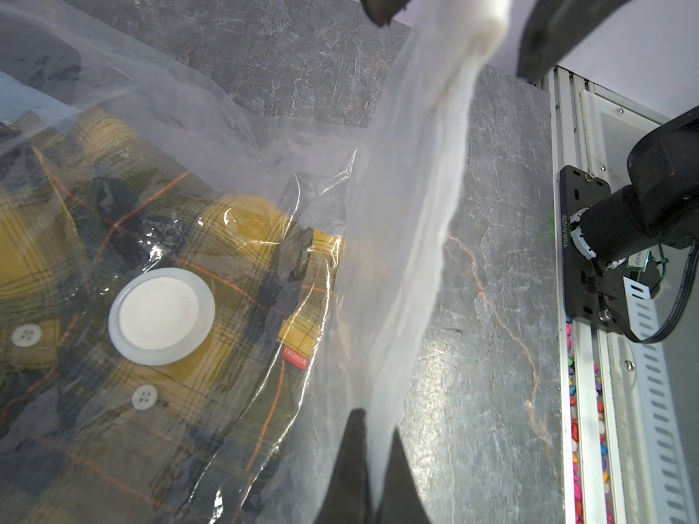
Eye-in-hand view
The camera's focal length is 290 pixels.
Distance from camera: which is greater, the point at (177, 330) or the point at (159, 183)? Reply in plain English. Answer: Between the point at (159, 183) and the point at (177, 330), the one that lies farther from the camera is the point at (159, 183).
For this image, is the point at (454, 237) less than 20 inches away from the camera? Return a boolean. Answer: true
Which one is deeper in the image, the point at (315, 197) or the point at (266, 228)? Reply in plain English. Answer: In terms of distance to the camera, between the point at (266, 228) and the point at (315, 197) the larger belongs to the point at (315, 197).
